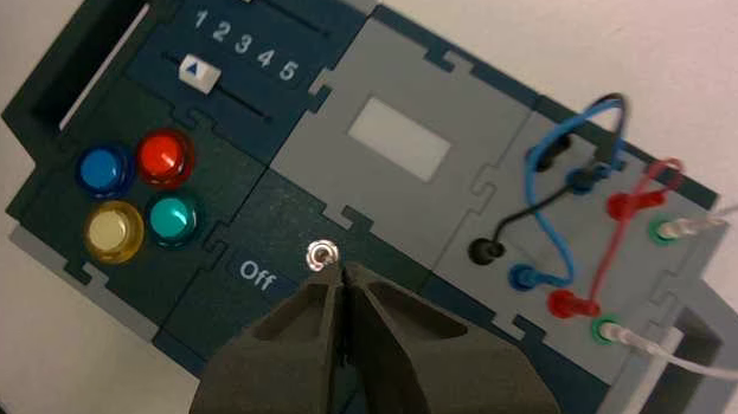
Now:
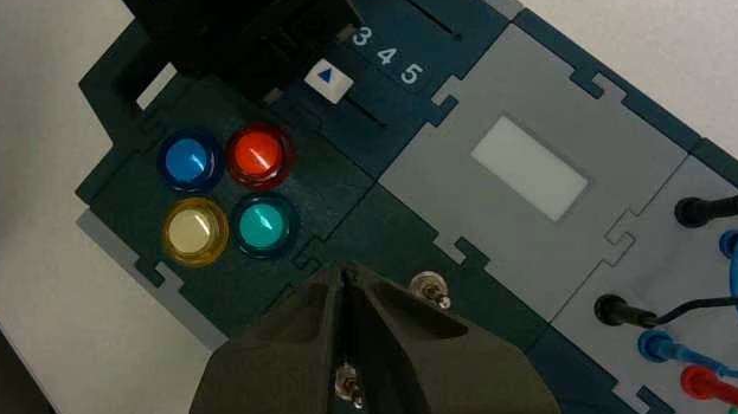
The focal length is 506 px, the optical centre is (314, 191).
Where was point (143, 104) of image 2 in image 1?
[62, 126]
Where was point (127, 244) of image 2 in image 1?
[55, 250]
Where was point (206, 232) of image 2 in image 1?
[123, 230]
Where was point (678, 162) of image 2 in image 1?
[523, 118]
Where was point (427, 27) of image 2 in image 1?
[298, 30]
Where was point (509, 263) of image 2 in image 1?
[390, 222]
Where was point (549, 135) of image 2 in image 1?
[412, 108]
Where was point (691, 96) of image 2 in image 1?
[559, 65]
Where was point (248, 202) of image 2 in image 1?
[156, 199]
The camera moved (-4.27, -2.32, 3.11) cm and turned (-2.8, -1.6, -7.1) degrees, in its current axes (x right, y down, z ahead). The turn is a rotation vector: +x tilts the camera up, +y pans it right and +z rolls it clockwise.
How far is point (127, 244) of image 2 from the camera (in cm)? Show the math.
Match in image 1: (55, 250)
Lens distortion: small
Corrected for the turn = (55, 250) rotated by (2.8, 1.6, 7.1) degrees = (70, 193)
Parallax in x = 70 - 127 = -57 px
Pixels from centre = 70 - 314 = -244 px
Depth = (focal length * move right - pixels from centre * move ahead) / parallax = (506 * (-4.27) - (-244) * 3.11) / (-57) = (-2160.62 - (-758.84)) / (-57) = -1401.78 / (-57) = 24.6 cm
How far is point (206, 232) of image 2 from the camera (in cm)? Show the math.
Match in image 1: (123, 230)
Lens distortion: small
Corrected for the turn = (123, 230) rotated by (2.8, 1.6, 7.1) degrees = (137, 182)
Parallax in x = 137 - 206 = -69 px
Pixels from centre = 137 - 314 = -177 px
Depth = (focal length * move right - pixels from centre * move ahead) / parallax = (506 * (-4.27) - (-177) * 3.11) / (-69) = (-2160.62 - (-550.47)) / (-69) = -1610.15 / (-69) = 23.3 cm
